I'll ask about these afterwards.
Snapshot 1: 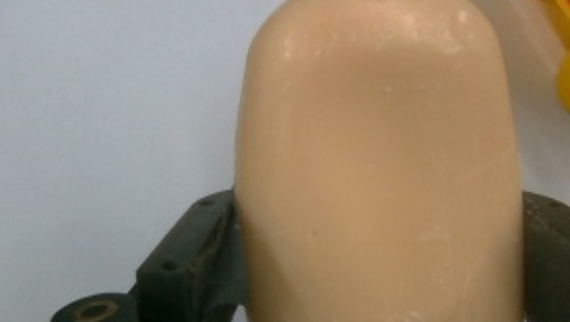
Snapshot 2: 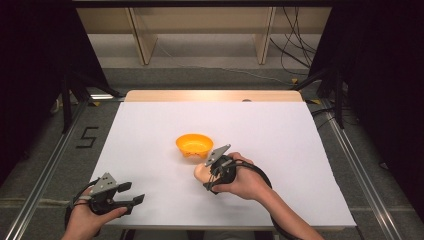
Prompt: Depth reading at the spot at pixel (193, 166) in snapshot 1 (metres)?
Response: approximately 0.162 metres

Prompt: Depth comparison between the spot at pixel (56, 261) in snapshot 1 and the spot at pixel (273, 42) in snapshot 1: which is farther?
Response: the spot at pixel (56, 261) in snapshot 1

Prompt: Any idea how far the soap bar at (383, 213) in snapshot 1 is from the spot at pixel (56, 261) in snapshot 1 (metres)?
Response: approximately 0.125 metres

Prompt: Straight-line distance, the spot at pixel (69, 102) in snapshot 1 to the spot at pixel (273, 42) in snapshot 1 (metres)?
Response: approximately 0.122 metres

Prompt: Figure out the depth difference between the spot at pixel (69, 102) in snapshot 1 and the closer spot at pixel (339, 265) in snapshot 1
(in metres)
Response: approximately 0.101 metres

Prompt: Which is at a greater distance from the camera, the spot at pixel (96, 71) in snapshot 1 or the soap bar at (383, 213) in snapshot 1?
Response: the spot at pixel (96, 71) in snapshot 1

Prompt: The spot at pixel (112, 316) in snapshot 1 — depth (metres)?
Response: approximately 0.065 metres

